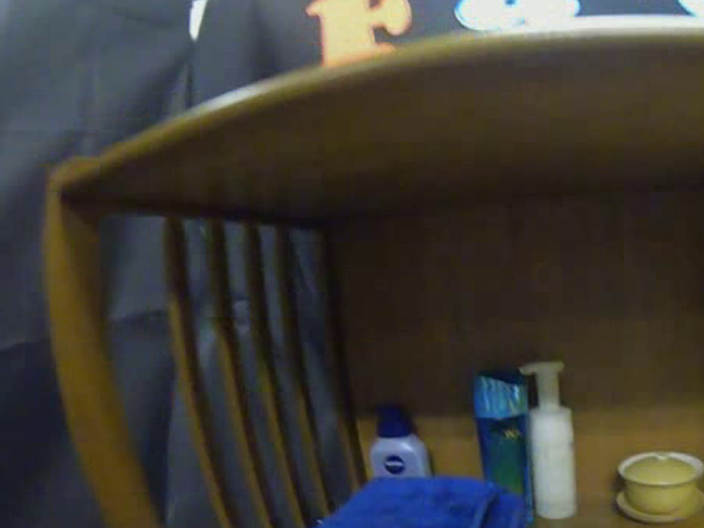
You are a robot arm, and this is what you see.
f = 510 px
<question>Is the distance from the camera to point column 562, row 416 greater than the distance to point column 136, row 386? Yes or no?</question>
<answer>No</answer>
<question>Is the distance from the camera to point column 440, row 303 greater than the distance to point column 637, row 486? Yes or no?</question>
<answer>Yes</answer>
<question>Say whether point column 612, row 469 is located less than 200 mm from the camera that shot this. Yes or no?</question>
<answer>No</answer>
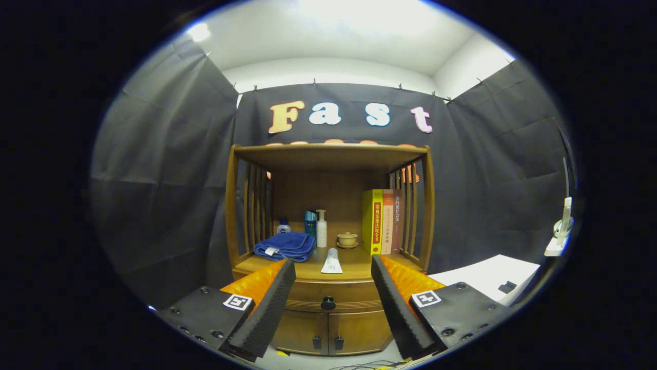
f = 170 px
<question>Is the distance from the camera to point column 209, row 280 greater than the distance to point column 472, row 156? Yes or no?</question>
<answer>No</answer>
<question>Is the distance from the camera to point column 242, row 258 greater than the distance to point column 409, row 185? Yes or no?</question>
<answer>No</answer>
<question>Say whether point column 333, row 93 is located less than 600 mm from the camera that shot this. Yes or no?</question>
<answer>No</answer>
